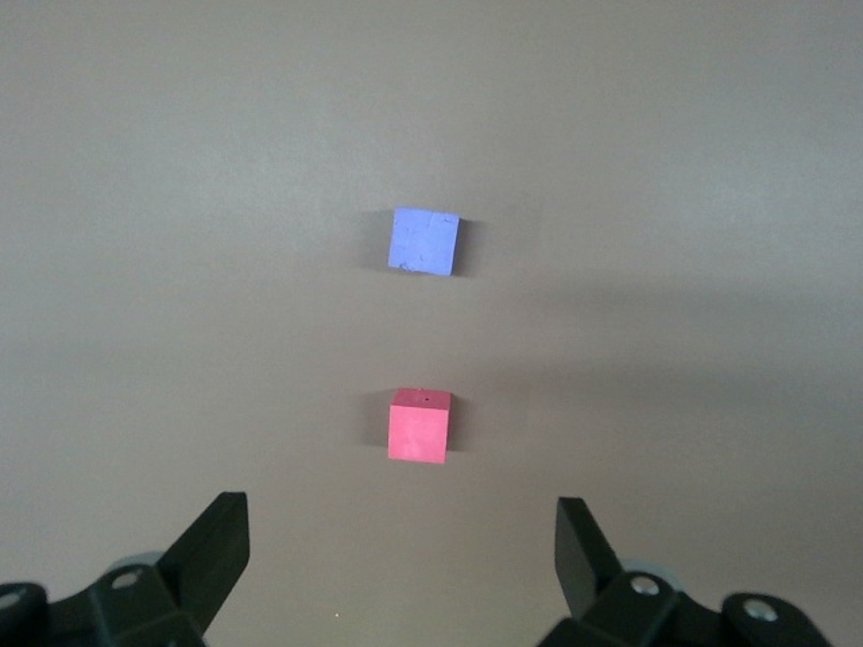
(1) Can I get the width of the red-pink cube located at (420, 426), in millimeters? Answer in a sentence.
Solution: A grasp on the red-pink cube located at (420, 426) requires a jaw opening of about 62 millimeters.
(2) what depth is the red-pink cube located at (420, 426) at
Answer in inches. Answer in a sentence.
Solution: The red-pink cube located at (420, 426) is at a depth of 21.2 inches.
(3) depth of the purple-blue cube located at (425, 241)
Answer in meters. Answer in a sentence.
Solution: The purple-blue cube located at (425, 241) has a depth from the camera of 0.502 meters.
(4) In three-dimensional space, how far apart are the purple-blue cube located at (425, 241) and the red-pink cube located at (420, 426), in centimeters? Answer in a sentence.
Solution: The straight-line distance between the purple-blue cube located at (425, 241) and the red-pink cube located at (420, 426) is 18.7 centimeters.
